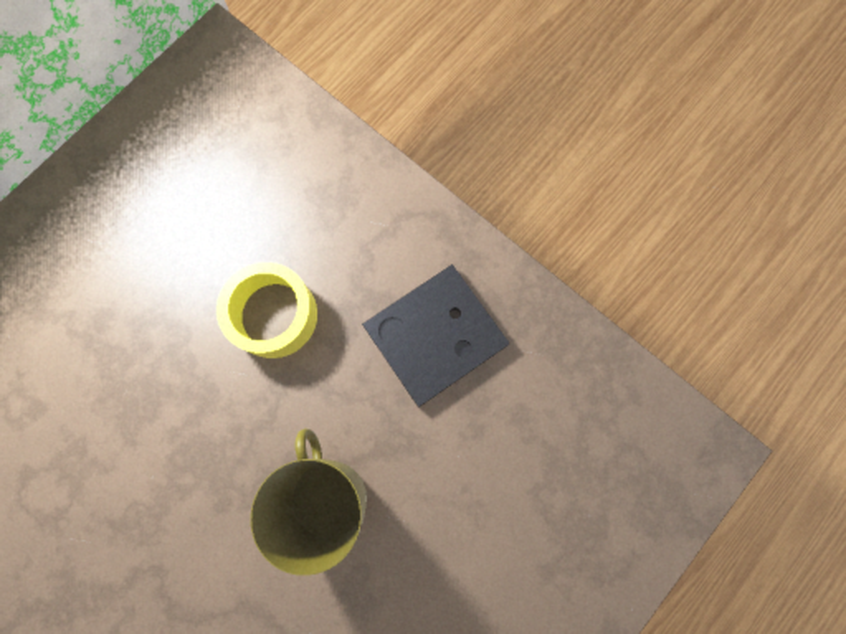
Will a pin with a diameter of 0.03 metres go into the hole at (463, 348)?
nope
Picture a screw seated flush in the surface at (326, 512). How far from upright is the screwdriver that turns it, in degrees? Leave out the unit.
0
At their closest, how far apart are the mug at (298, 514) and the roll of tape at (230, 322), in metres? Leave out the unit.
0.09
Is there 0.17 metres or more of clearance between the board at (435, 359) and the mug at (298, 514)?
nope
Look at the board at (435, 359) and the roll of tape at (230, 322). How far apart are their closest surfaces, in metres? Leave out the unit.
0.05
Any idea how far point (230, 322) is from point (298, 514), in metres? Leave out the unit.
0.22
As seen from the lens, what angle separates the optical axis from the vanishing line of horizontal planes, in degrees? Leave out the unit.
78
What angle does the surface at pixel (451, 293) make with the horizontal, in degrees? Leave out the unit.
0
